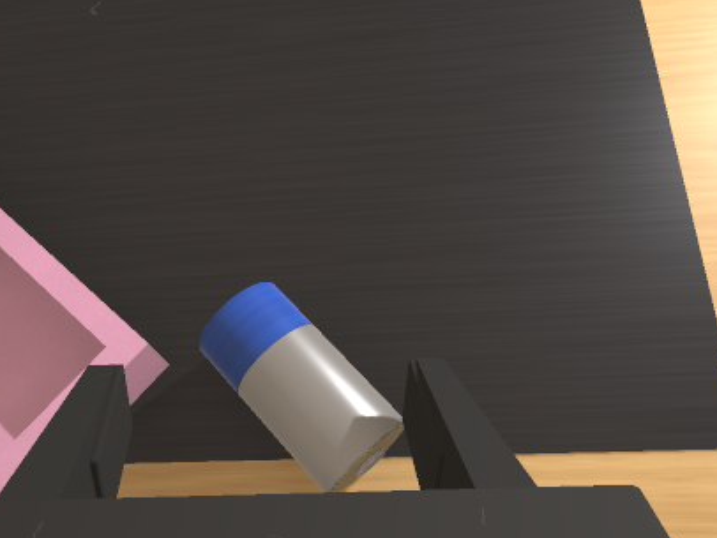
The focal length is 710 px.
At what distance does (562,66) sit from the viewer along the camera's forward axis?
0.228m

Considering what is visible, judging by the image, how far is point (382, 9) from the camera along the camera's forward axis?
240 millimetres

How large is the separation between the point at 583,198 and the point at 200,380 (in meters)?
0.120

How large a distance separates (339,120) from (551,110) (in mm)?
64

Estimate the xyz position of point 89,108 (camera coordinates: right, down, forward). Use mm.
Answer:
(-89, -53, 228)

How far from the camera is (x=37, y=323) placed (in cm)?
19.5

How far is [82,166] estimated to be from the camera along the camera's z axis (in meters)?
0.219

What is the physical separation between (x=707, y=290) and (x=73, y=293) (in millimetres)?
168

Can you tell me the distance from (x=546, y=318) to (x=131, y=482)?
119 millimetres

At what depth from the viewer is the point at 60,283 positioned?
182mm

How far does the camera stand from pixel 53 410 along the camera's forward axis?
16.8 centimetres

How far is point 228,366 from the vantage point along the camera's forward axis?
17.0cm

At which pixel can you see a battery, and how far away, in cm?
(301, 387), 16.2 cm

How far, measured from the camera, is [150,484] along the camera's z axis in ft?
0.588

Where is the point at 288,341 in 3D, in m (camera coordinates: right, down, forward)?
(-0.017, 0.017, 0.167)
